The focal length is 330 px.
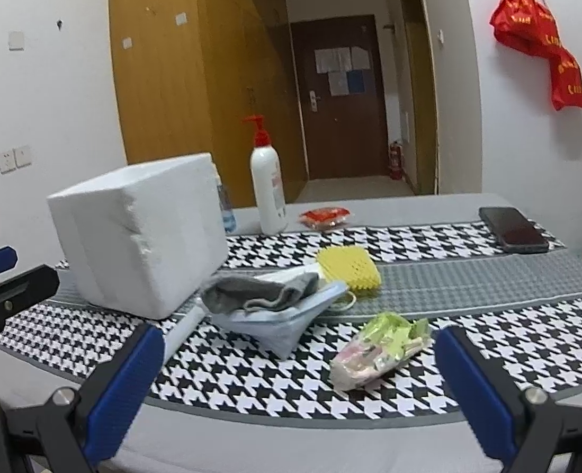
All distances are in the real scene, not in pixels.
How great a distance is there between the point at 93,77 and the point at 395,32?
3.008 m

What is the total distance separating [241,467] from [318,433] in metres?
0.059

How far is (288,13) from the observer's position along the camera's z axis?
3326mm

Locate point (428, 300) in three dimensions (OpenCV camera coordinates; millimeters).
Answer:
(145, 68, 318)

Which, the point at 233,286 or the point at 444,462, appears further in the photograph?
the point at 233,286

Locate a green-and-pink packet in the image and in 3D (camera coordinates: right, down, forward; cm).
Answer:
(378, 349), at (6.5, 8.4, 22.5)

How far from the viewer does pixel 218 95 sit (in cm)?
159.0

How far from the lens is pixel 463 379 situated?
0.082 m

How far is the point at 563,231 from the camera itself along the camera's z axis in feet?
4.052

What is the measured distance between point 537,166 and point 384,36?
290.9 centimetres

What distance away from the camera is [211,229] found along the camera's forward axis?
0.435m

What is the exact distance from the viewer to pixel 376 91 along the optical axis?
3535mm

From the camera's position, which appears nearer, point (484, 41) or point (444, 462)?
point (444, 462)

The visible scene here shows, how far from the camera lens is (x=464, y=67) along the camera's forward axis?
4.069ft

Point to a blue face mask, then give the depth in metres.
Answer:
(283, 323), 0.261 metres

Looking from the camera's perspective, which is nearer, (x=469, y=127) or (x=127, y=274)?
(x=127, y=274)

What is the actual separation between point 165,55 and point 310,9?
9.044 feet

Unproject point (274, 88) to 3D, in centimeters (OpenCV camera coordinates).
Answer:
(-15.2, -132.3, 268.8)

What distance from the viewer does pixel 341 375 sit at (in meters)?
0.225

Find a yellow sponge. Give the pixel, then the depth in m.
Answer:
(349, 267), 0.369 m
